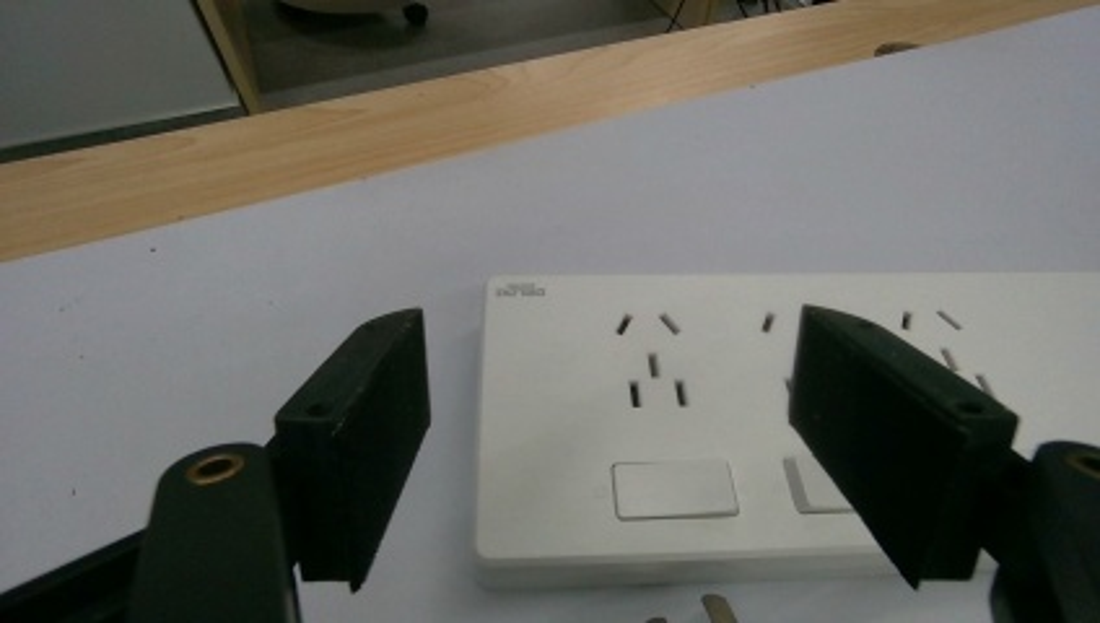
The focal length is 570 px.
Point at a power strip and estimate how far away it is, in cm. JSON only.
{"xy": [655, 484], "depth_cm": 13.7}
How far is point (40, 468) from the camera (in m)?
0.161
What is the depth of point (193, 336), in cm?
19.0
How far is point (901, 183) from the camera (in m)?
0.250
